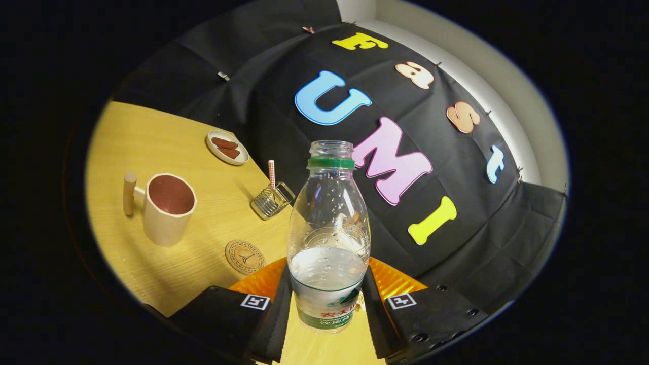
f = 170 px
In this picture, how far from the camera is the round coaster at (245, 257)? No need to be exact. About 27 centimetres.
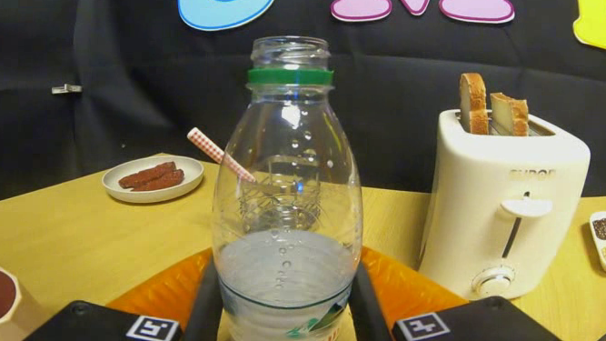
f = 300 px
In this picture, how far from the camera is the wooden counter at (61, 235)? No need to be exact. About 34 centimetres.
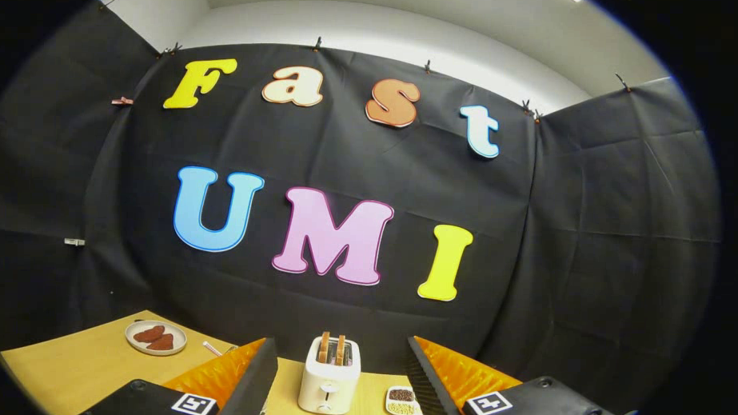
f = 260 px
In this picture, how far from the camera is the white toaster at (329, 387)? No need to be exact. About 41 centimetres.
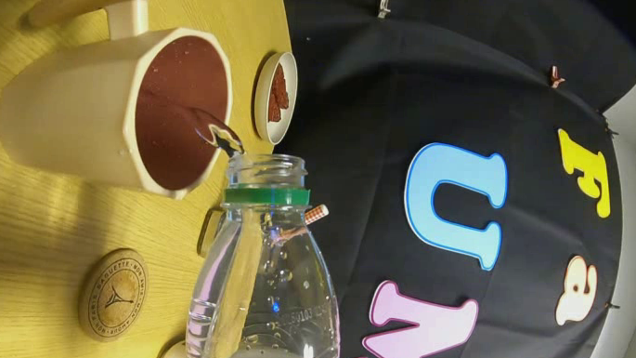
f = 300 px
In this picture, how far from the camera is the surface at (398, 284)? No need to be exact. About 63 centimetres.
